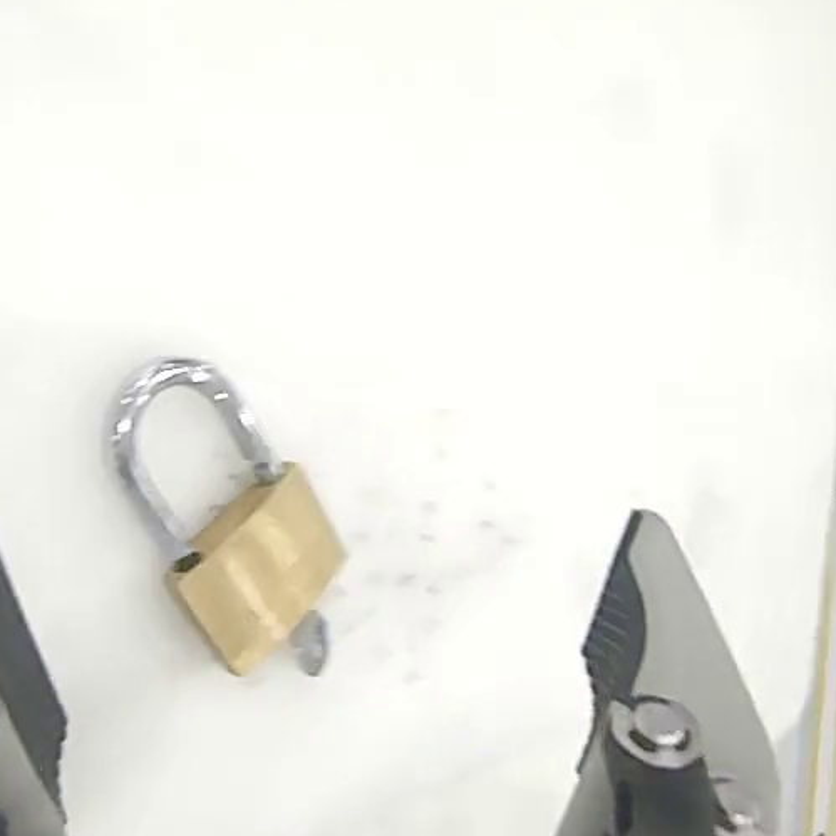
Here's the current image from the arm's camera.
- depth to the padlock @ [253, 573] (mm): 196
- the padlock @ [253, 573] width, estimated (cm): 4.0
